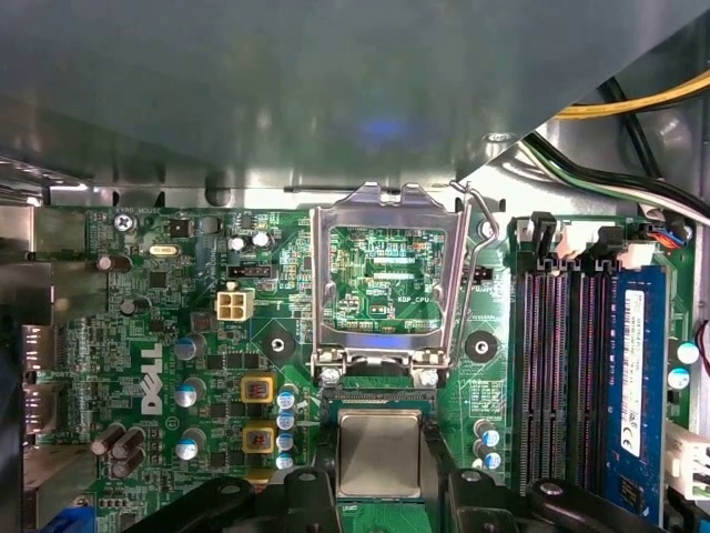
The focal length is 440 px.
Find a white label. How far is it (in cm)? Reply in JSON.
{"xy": [632, 383], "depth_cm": 14.3}
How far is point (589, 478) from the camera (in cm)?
15.8
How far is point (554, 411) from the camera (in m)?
0.16
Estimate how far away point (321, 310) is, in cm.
14.8
